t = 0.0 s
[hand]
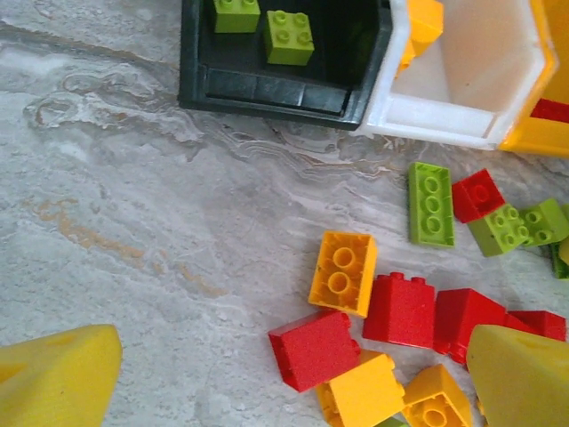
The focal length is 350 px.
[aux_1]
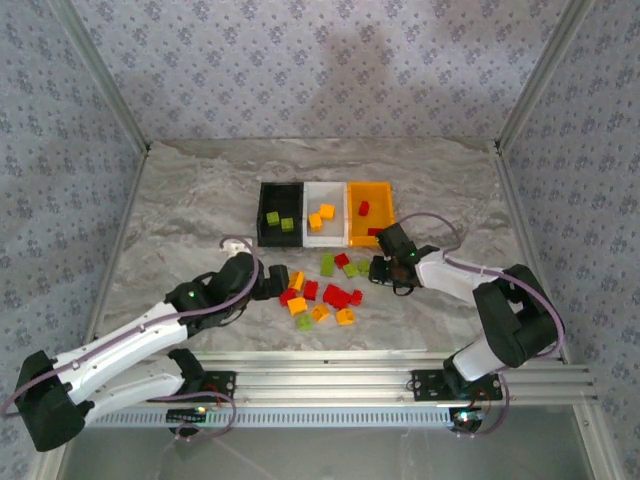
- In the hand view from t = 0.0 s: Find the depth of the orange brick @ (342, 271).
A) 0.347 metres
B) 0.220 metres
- B) 0.220 metres
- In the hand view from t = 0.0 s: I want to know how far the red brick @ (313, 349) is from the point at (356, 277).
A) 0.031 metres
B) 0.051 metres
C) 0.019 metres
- B) 0.051 metres
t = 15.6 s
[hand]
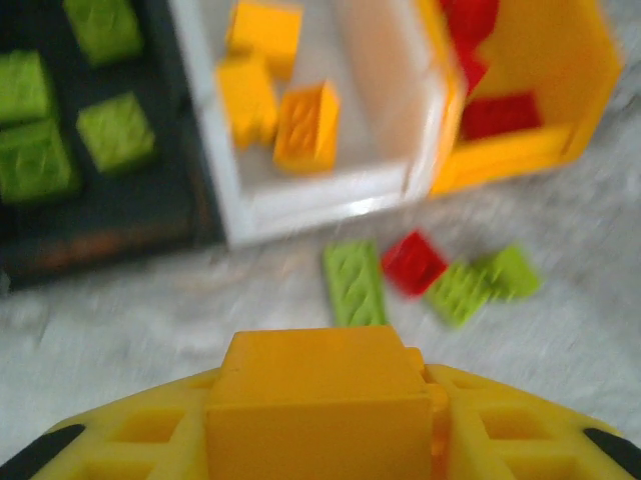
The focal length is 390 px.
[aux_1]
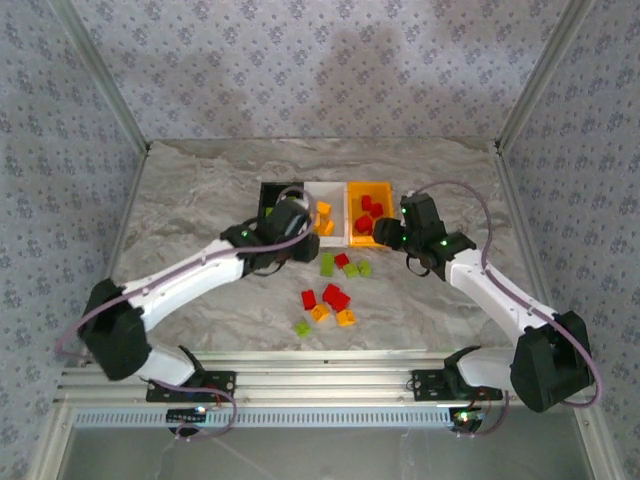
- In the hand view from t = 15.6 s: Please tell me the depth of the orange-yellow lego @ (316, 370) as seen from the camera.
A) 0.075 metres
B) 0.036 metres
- A) 0.075 metres
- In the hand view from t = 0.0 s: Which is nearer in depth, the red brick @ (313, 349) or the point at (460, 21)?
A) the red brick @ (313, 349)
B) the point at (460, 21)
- A) the red brick @ (313, 349)
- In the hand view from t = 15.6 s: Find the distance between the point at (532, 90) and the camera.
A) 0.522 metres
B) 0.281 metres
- B) 0.281 metres
